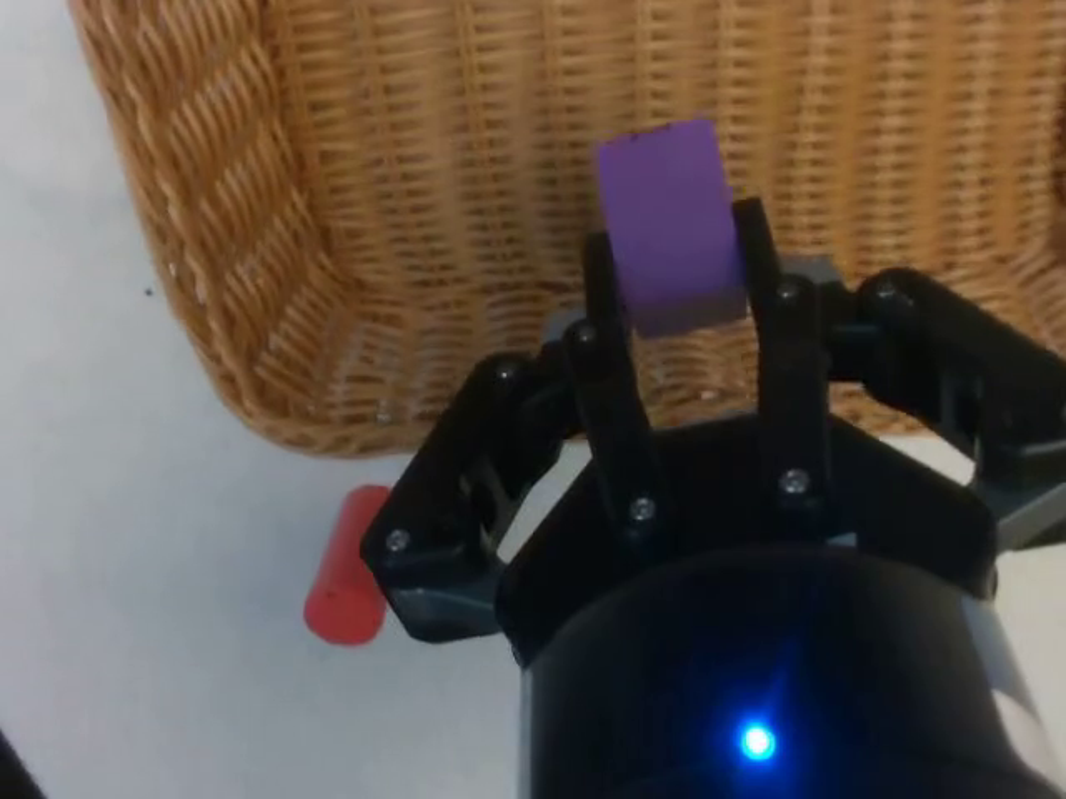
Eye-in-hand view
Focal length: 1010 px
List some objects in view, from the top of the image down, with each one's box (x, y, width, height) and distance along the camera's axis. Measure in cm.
- wicker basket: [72, 0, 994, 454]; 33.5 cm
- red cylinder: [305, 486, 85, 160]; 36.5 cm

